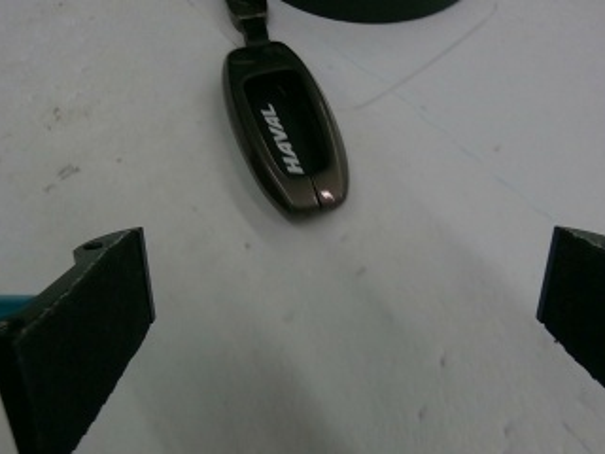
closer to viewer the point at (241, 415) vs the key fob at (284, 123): The point at (241, 415)
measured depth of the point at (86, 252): 78 mm
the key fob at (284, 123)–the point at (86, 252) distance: 104 mm
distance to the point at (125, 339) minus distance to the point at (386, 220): -84 mm
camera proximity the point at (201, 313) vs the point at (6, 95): The point at (201, 313)
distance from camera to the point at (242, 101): 166 mm
